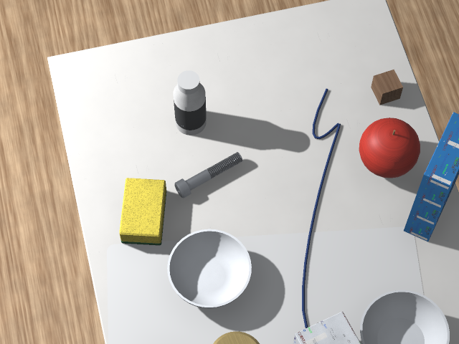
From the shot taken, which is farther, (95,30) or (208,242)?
(95,30)

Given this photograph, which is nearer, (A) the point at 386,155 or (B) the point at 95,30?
(A) the point at 386,155

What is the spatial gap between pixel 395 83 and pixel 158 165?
359 mm

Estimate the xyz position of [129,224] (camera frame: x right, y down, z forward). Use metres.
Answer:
(-0.134, 0.071, 1.467)

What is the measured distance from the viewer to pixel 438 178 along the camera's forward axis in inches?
52.88

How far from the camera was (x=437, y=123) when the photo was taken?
2.493 metres

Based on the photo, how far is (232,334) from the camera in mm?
1305

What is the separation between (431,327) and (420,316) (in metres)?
0.020

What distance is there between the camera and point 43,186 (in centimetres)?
241.8

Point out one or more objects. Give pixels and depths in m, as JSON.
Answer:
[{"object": "box", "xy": [436, 183], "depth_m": 1.350}, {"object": "cube", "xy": [386, 87], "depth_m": 1.567}]

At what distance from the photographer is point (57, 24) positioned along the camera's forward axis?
2613 millimetres

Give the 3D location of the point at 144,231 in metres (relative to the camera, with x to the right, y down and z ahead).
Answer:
(-0.114, 0.080, 1.462)

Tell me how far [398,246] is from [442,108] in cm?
108.2

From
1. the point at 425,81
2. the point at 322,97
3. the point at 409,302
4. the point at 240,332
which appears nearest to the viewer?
the point at 240,332

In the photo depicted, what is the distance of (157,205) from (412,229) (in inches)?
13.70

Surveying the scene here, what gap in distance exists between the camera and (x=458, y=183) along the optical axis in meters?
2.425

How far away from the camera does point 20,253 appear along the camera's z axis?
7.695 ft

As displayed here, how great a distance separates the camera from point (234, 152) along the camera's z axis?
5.102 ft
